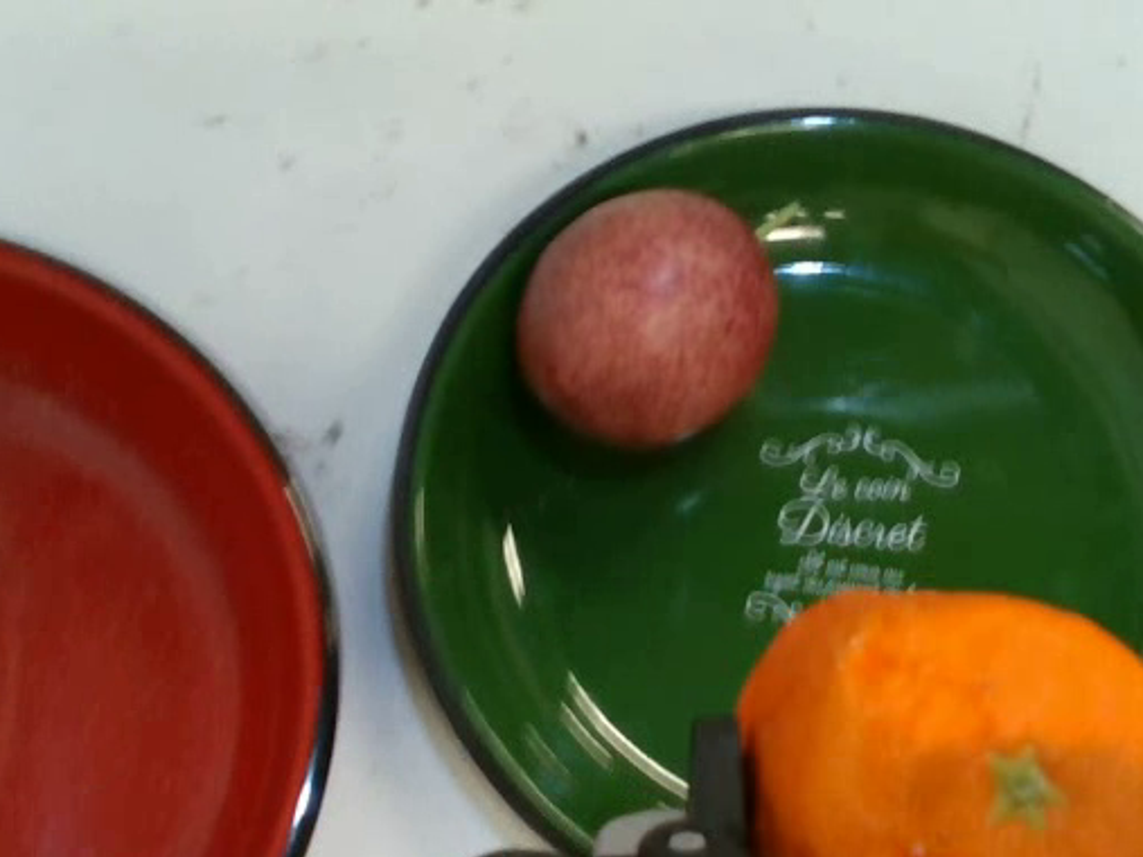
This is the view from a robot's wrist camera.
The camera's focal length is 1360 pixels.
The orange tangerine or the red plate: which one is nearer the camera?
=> the orange tangerine
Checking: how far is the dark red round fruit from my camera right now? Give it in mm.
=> roughly 323mm
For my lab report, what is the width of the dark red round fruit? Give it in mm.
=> roughly 64mm
